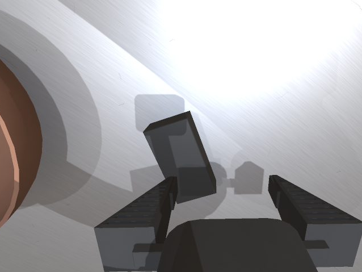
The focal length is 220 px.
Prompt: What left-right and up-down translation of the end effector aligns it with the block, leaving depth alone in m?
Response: 0.036 m to the left, then 0.011 m up

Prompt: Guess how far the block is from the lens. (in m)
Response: 0.195 m

